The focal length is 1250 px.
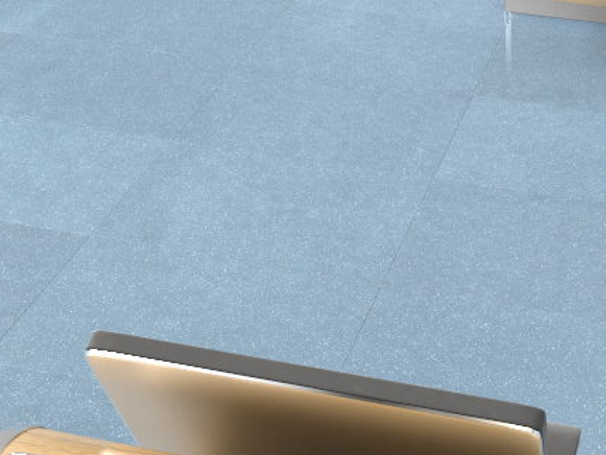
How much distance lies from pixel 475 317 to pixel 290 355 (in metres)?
0.43

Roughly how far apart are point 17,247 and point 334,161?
0.84m

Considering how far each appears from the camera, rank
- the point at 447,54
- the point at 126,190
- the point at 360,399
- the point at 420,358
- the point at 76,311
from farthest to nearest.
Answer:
the point at 447,54 → the point at 126,190 → the point at 76,311 → the point at 420,358 → the point at 360,399

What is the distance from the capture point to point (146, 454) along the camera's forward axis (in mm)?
1373

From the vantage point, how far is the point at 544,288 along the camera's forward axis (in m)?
2.88

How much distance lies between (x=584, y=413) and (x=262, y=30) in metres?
2.01

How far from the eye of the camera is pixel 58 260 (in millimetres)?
3055

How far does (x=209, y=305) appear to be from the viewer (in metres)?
2.88

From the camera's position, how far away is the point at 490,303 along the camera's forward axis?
9.33 feet

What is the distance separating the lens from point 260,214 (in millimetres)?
3193

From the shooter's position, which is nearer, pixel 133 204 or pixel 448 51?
pixel 133 204

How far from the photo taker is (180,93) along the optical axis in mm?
3750

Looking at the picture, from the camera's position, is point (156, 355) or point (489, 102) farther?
point (489, 102)

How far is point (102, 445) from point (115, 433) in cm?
118

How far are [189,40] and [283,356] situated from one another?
163 centimetres

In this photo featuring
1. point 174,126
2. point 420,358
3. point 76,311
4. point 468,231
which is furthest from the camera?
point 174,126

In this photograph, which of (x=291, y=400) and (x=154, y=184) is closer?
(x=291, y=400)

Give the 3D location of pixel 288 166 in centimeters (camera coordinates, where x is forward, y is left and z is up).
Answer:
(338, 4, 16)

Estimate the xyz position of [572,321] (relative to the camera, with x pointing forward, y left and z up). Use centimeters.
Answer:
(277, -61, -21)

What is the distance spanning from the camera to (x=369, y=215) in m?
3.17

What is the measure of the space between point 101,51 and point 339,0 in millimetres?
836

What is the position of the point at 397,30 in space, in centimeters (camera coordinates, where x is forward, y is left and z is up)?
(409, -31, 65)

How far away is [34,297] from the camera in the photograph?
294 cm
